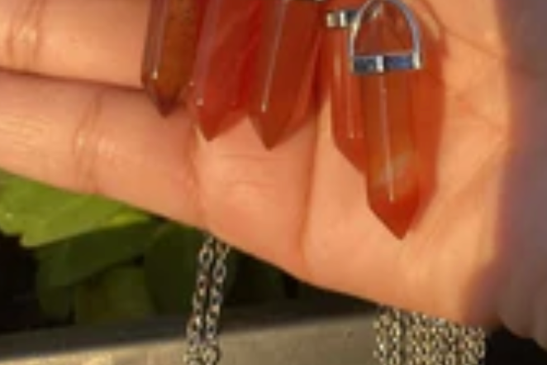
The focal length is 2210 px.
the red-orange gemstone at 392,126 depth from viewpoint (m):
0.329
the spot at pixel 106,278 z-depth (m):
0.372
estimated depth of the spot at pixel 511,146 (m):
0.339
depth to the spot at pixel 357,358 (m):
0.325
depth of the spot at pixel 355,90 (m):
0.336
the red-orange gemstone at 392,126–the spot at pixel 511,146 distance (m):
0.021
